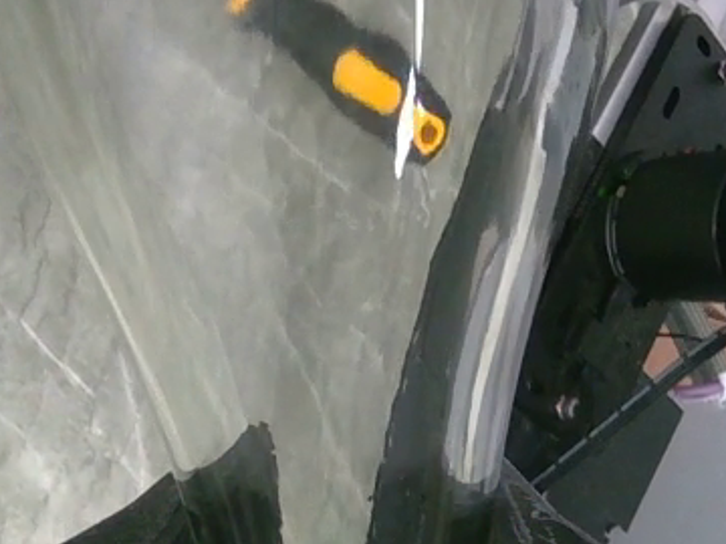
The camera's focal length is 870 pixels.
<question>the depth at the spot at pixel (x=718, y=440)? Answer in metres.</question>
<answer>0.430 m.</answer>
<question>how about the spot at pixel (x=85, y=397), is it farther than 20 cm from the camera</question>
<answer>Yes.</answer>
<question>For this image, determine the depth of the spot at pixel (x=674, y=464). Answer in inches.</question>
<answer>16.2 in.</answer>
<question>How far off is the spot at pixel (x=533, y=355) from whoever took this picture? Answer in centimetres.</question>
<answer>36.0 cm.</answer>
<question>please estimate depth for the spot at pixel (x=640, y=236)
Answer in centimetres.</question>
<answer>35.6 cm.</answer>
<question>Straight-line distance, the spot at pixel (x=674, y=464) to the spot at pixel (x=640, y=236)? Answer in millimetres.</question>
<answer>128 mm.</answer>
